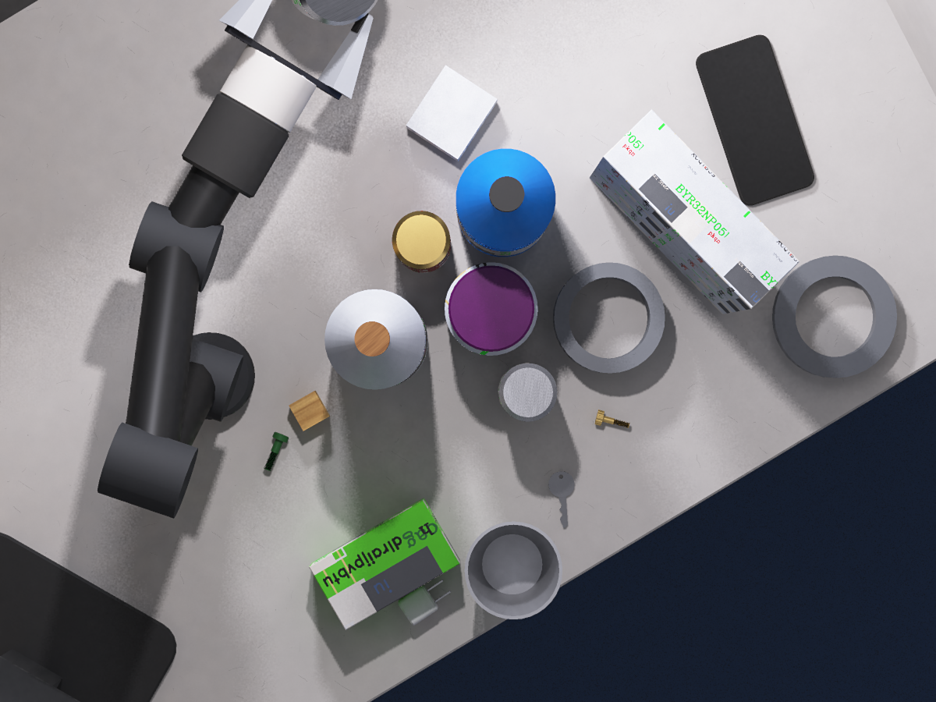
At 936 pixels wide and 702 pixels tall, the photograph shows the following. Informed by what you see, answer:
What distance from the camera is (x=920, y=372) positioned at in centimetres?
394.5

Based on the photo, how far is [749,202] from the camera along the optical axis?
9.985 feet

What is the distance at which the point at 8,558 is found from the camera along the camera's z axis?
9.976ft

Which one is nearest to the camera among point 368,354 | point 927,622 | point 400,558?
point 368,354

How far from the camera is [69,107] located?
10.013 feet

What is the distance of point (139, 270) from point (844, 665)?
139.8cm

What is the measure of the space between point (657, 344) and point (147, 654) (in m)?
0.564

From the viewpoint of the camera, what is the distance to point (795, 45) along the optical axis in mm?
3052

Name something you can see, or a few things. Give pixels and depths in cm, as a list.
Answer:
- key (561,491): 304.7 cm
- phone (754,120): 304.4 cm

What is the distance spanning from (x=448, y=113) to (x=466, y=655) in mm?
1102

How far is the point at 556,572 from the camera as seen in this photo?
2.970 m

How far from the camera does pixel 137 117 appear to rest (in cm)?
305.2

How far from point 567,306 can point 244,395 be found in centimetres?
31.4

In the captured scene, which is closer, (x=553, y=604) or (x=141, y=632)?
(x=141, y=632)

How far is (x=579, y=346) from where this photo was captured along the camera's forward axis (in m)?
3.003

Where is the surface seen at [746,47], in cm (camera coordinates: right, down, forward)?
(26.4, -28.7, 304.4)

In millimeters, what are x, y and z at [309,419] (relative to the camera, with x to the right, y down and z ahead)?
(-149, 64, 3023)

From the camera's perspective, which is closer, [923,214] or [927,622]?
[923,214]
